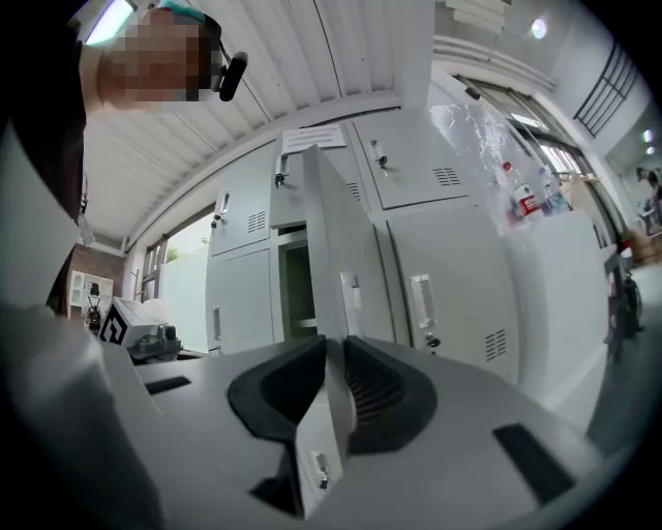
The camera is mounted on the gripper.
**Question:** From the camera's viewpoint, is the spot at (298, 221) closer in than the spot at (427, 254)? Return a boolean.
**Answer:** false

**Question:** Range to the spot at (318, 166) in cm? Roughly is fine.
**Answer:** 14 cm

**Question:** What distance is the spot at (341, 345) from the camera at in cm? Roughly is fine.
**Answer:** 10 cm

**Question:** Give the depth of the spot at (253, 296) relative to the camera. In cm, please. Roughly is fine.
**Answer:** 40 cm

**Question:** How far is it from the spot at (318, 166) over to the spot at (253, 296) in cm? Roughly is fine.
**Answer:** 39 cm

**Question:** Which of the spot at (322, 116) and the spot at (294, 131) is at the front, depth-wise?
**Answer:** the spot at (294, 131)

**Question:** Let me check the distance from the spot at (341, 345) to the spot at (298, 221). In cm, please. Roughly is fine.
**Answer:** 33 cm

